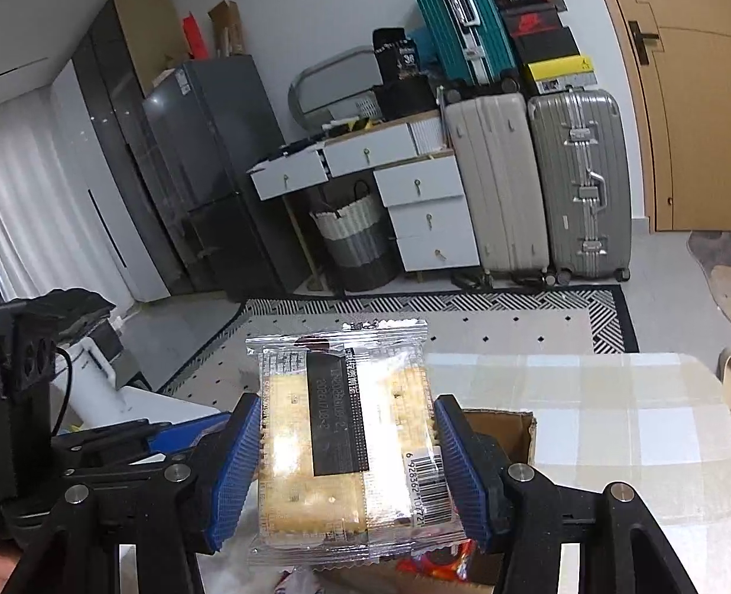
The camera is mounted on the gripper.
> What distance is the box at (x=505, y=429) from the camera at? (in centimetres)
The camera is 30.2 cm from the box at (x=505, y=429).
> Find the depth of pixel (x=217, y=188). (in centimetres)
About 201.0 cm.
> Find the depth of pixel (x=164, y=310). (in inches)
That's 116.9 in.
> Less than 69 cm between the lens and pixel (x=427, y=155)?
no
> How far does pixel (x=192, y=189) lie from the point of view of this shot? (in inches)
Roughly 83.4 in.
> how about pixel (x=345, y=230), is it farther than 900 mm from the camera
yes
